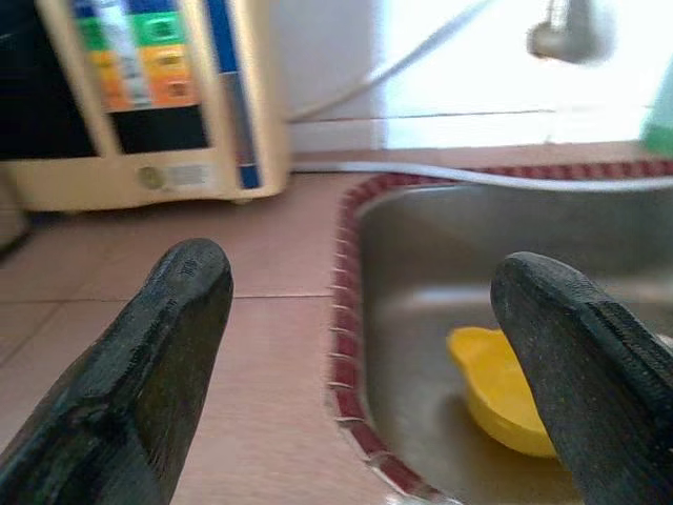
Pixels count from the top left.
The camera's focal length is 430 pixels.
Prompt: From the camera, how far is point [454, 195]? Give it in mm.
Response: 416 millimetres

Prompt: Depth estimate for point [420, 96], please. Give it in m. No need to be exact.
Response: 0.46 metres

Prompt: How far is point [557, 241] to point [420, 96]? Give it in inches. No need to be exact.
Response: 8 inches

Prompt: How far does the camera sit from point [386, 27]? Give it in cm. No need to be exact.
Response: 43 centimetres

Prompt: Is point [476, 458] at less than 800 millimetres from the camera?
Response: yes

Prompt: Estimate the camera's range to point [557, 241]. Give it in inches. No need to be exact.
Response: 17 inches

